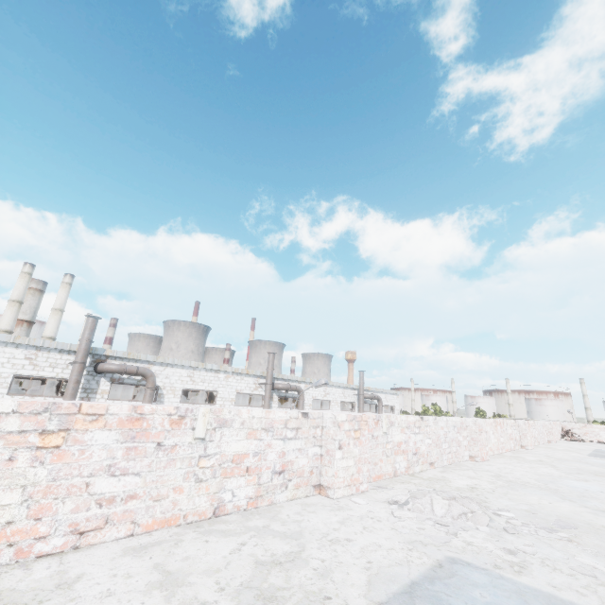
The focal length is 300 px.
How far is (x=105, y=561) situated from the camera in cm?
166

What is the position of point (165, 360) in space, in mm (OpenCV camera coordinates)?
(-9391, 3997, 20797)

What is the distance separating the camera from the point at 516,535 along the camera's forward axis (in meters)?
2.42

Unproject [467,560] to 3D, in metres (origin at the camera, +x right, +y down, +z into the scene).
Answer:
(1.07, 1.67, 1.96)

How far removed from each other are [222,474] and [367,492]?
5.86 ft

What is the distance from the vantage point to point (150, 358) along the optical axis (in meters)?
20.1

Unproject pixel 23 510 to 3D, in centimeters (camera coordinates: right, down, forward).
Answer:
(-151, 113, 163)

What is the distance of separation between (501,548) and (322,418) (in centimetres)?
175

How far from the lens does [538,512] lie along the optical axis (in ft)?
9.98

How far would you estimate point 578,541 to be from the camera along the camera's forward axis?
239 centimetres

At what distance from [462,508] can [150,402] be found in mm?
19882

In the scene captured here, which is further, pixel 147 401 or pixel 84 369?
pixel 147 401

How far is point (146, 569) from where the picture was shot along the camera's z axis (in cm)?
161

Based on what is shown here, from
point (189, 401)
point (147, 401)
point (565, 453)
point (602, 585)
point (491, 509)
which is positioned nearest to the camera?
point (602, 585)

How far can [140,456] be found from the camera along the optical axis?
2.06 meters

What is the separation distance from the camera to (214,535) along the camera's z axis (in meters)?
2.05

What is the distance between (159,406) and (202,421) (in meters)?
0.37

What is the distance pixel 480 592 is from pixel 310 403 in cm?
2970

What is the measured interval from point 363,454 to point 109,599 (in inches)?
104

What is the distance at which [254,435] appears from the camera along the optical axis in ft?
8.91

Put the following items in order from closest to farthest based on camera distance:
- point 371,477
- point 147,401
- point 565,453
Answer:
point 371,477 < point 565,453 < point 147,401

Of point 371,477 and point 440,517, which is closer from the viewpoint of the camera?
point 440,517

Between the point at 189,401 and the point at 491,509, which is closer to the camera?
the point at 491,509
